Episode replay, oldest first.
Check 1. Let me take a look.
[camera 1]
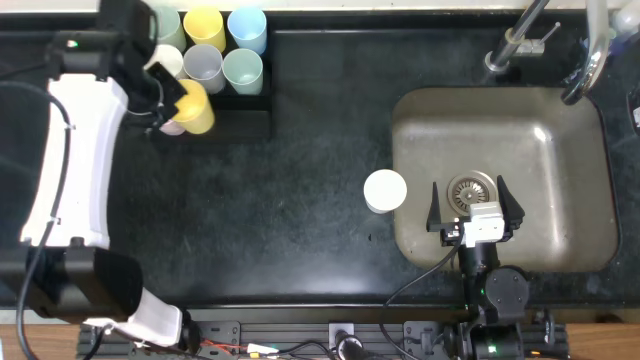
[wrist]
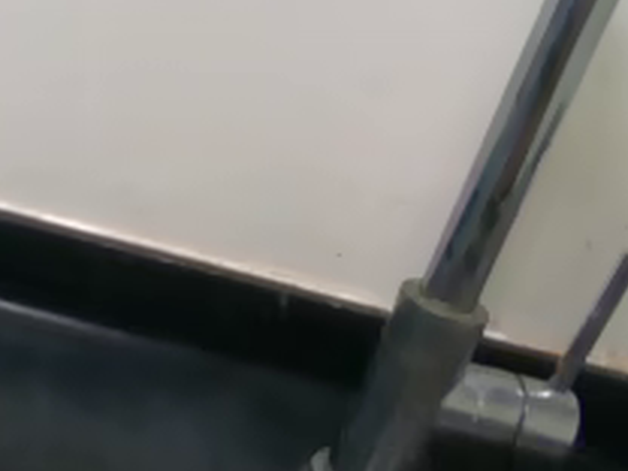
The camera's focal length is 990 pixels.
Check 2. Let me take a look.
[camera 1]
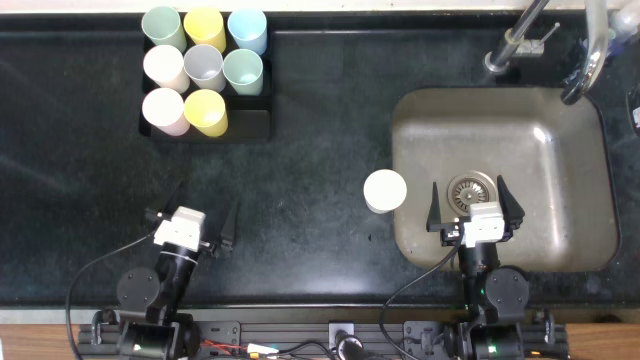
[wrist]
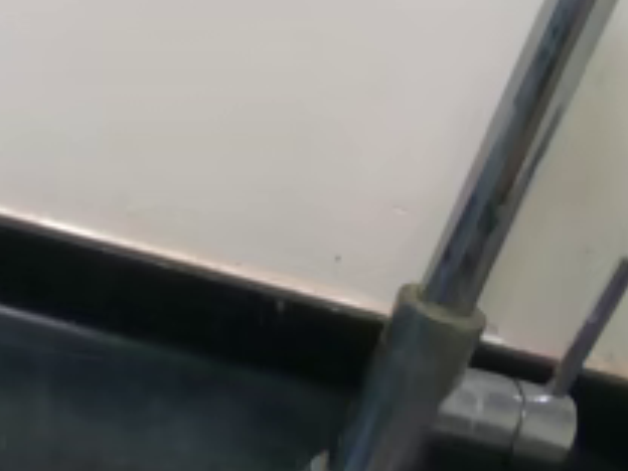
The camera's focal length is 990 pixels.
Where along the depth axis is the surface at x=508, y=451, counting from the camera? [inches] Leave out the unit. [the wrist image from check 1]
17
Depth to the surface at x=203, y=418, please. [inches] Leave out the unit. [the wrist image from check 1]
17
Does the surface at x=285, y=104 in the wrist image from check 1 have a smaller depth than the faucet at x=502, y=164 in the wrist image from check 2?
No
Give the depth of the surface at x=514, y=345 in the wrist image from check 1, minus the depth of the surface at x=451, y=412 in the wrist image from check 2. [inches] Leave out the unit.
5
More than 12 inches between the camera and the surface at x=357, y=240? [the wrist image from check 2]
Yes
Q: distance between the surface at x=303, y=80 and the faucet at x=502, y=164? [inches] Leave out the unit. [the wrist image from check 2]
5
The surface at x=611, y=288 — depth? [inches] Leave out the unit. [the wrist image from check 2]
17
